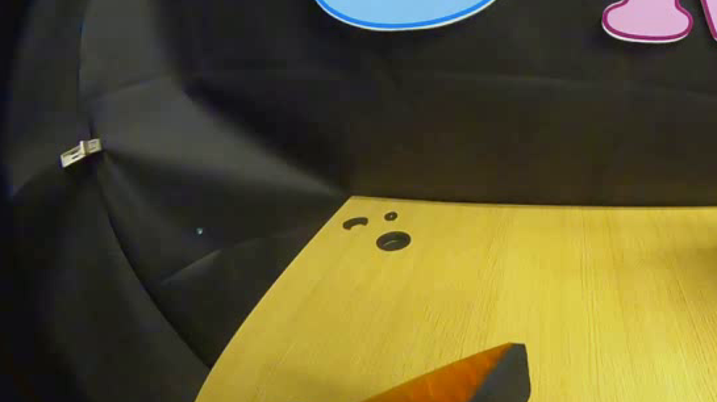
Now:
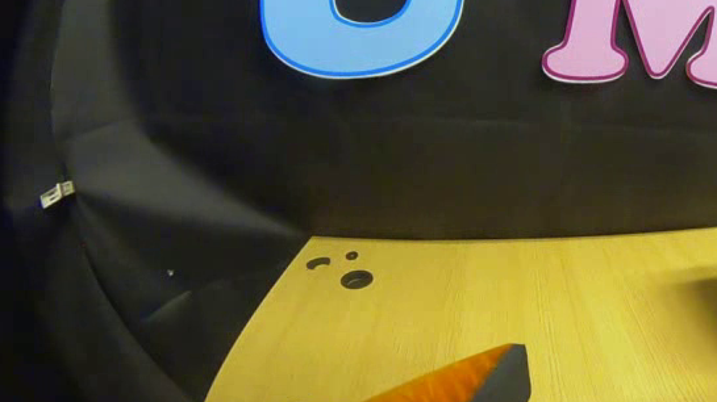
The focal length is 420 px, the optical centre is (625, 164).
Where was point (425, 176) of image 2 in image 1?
[473, 136]
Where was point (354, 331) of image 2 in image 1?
[384, 297]
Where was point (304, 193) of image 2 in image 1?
[345, 151]
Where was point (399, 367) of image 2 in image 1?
[427, 333]
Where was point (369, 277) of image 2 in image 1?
[406, 240]
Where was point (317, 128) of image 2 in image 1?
[362, 83]
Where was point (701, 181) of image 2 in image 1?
out of view
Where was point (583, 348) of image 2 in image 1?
[625, 324]
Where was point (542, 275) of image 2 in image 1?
[589, 244]
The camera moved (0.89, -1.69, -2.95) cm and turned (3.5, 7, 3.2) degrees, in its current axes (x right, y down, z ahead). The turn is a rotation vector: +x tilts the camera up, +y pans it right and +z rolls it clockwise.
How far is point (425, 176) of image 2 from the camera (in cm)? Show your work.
Match in image 1: (473, 136)
Lens distortion: too large to triangulate
Depth: about 55.6 cm
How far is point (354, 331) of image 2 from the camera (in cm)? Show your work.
Match in image 1: (384, 297)
Lens distortion: too large to triangulate
Depth: about 41.9 cm
